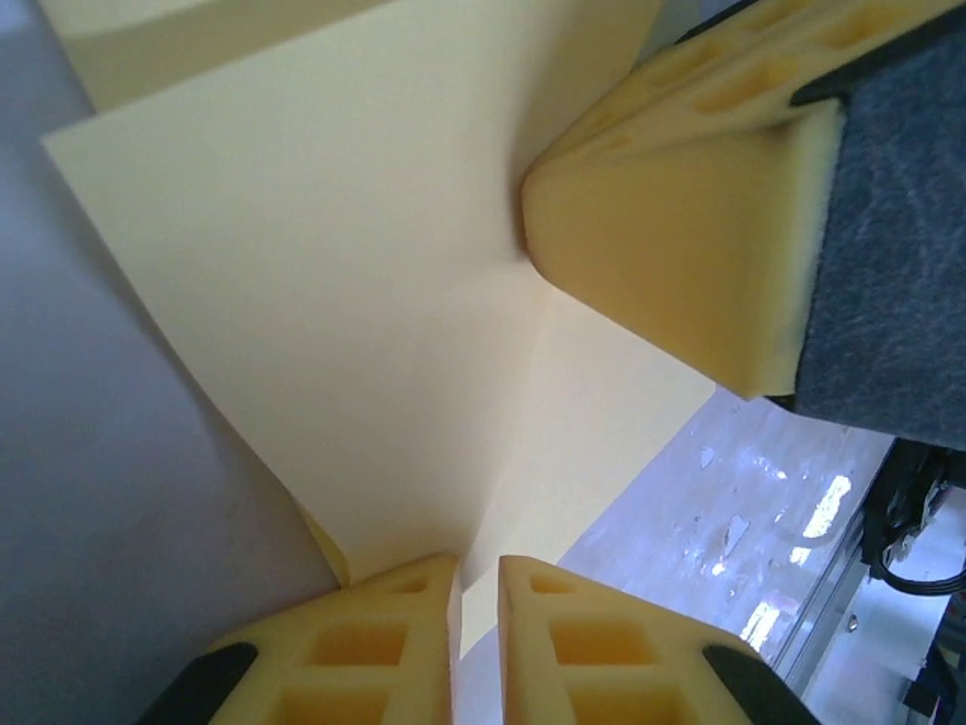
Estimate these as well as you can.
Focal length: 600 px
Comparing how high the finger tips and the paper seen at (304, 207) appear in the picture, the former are lower.
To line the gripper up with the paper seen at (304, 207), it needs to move 1.9 cm to the left.
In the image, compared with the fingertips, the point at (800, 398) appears higher.
